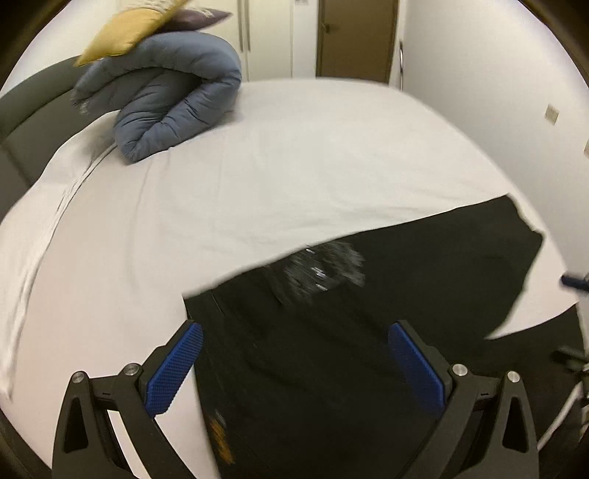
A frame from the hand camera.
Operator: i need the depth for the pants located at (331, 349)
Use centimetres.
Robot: approximately 24.1 cm
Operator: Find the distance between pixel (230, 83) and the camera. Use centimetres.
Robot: approximately 54.3 cm
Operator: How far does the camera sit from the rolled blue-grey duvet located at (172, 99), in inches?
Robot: approximately 21.6 in
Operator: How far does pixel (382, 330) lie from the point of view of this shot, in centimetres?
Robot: approximately 24.8 cm
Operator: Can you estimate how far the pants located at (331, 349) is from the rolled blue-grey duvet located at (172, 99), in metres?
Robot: approximately 0.820 m
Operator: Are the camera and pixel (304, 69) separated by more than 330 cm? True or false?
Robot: false
